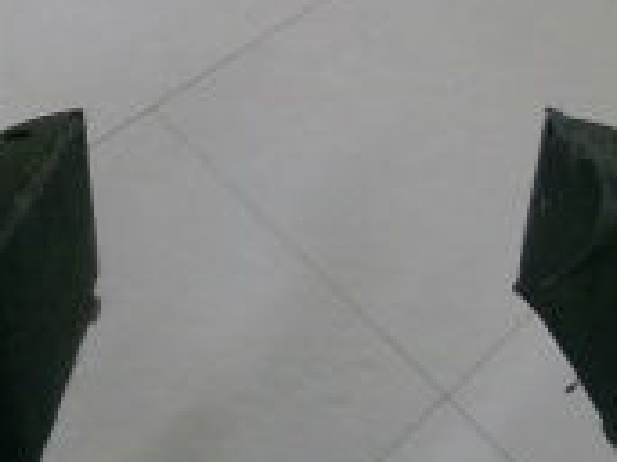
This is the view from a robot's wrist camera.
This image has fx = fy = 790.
- What's the range from the camera to pixel (128, 146)?
- Around 176 mm
- Which is at less depth: pixel (189, 261) or pixel (276, 66)?
- Pixel (189, 261)
- Tell me if pixel (488, 30) is farther away than pixel (189, 182). Yes or no?
- Yes
- Compute the depth of pixel (488, 59) in camera coordinates.
- Around 198 mm
- If you stretched a string from pixel (276, 66) straight to pixel (128, 146), how long would it be?
- Around 42 mm
